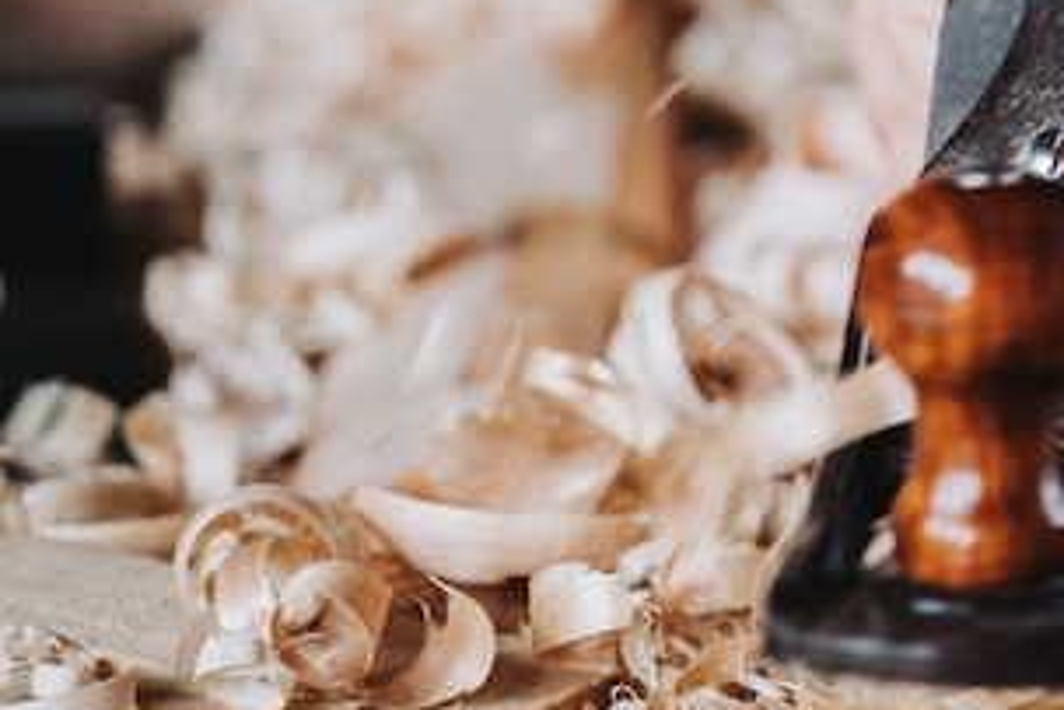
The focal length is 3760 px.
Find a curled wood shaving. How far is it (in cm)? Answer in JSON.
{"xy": [313, 613], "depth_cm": 59.1}
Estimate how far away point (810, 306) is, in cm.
74.5
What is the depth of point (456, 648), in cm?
59.5
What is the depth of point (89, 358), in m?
0.775
